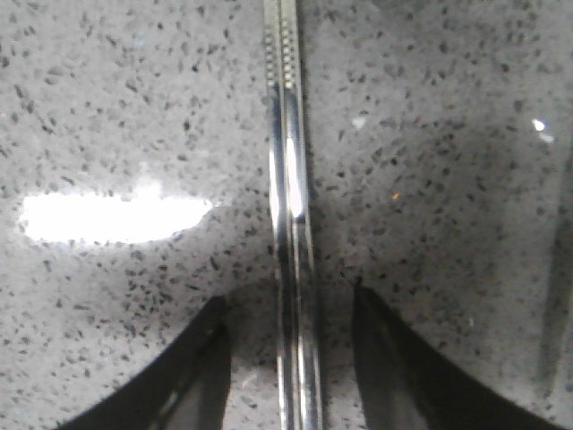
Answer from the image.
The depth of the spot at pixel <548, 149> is 0.114 m.
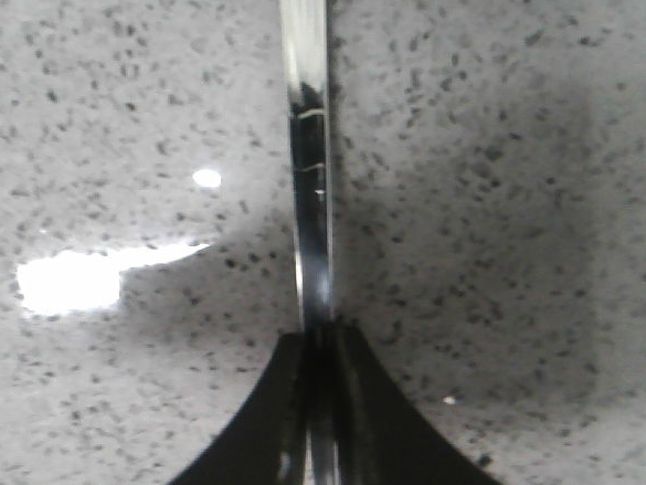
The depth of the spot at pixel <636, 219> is 0.116 m.
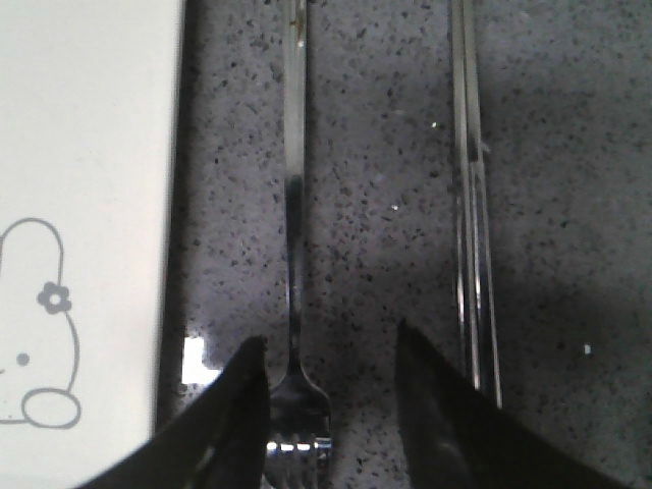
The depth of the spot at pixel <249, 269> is 0.177 m.
